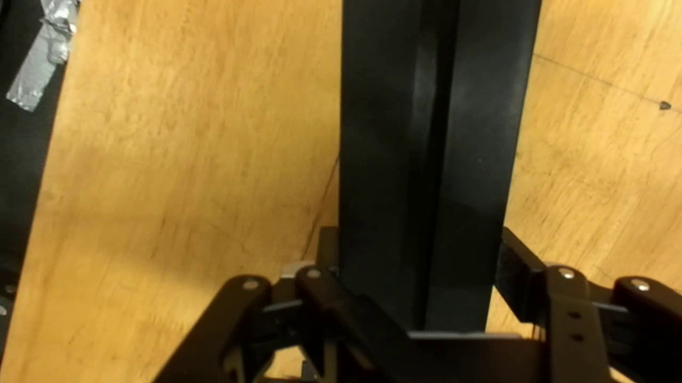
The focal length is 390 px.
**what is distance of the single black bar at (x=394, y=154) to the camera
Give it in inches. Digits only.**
5.4

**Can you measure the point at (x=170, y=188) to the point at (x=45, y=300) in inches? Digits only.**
3.8

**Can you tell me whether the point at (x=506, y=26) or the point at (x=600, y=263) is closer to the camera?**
point at (x=506, y=26)

